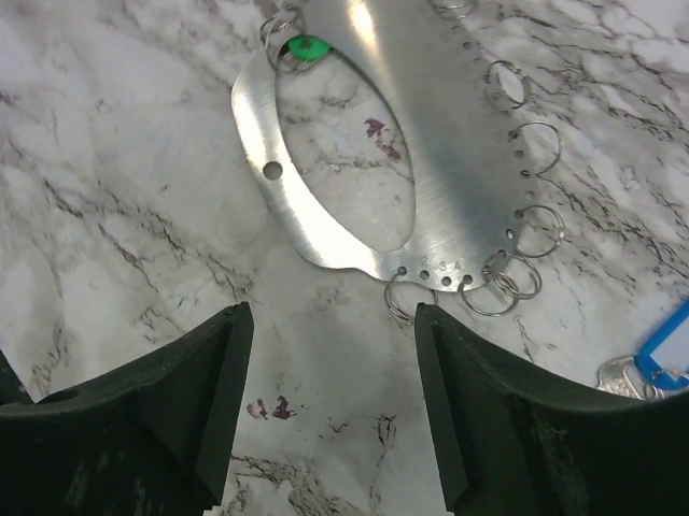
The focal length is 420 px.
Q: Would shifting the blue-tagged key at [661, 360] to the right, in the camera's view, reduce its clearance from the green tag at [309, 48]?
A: no
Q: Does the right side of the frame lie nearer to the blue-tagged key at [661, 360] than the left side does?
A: yes
